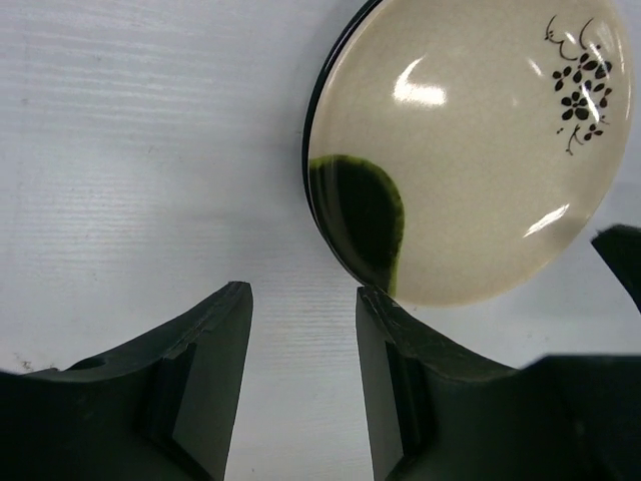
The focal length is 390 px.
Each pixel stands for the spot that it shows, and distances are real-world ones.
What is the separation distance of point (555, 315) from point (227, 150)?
23.6 centimetres

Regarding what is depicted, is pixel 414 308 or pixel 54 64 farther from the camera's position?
pixel 414 308

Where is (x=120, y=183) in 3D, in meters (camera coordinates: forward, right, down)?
(0.158, -0.080, -0.026)

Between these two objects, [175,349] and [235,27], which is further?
[235,27]

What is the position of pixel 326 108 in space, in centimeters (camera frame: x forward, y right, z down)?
(16.4, 0.4, -5.8)

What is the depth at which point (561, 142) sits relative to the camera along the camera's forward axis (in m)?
0.199

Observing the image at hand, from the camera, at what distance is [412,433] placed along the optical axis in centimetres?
6.6

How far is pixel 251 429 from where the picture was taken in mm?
241

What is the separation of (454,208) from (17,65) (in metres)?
0.192

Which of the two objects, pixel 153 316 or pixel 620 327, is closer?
pixel 153 316

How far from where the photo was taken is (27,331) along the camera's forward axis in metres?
0.178

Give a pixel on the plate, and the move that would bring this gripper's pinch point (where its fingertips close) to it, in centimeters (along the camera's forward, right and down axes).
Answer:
[481,150], offset (4.1, 8.6, -6.4)

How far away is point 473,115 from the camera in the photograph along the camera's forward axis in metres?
0.181

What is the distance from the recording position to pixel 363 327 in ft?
0.433

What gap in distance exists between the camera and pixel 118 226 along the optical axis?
16.6 centimetres

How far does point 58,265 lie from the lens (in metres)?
0.167

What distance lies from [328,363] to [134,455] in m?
0.177
